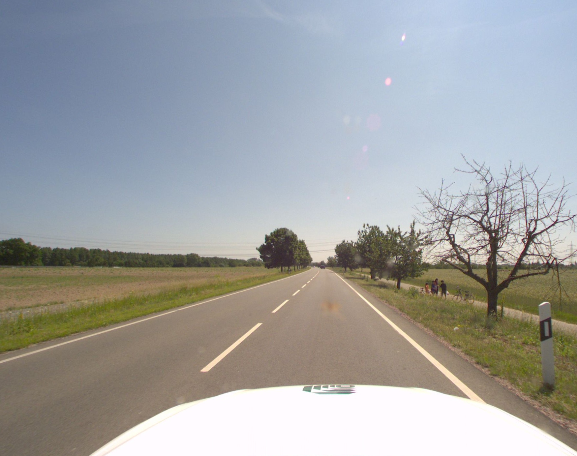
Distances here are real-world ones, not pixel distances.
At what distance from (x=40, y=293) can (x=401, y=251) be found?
29784mm

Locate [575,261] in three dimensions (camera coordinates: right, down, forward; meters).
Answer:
(8.72, 0.98, 8.71)

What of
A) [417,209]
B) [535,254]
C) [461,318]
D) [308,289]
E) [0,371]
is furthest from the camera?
[308,289]

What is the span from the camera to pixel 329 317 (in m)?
9.12

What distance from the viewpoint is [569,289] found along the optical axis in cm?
1903

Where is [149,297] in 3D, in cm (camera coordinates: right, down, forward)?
(-647, 328, 1566)

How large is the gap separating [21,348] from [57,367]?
1.99m

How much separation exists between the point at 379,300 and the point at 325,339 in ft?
23.7

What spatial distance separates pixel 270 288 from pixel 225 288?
3541 millimetres

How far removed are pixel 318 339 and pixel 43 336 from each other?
20.3 feet

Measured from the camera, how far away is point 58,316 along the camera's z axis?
1045cm

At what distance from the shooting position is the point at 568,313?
564 inches

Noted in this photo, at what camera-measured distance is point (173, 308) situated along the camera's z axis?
1204 cm

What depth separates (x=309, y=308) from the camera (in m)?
11.2

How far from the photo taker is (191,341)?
662 cm

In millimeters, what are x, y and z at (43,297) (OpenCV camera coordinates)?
(-17780, 5168, 25288)

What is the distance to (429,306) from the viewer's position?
11.3 meters

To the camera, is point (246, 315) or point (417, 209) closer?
point (246, 315)

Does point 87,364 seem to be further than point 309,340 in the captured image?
No

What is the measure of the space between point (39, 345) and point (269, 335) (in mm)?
4504

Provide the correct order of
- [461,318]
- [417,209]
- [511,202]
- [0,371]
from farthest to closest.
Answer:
[417,209] → [511,202] → [461,318] → [0,371]

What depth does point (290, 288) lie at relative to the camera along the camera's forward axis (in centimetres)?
2158
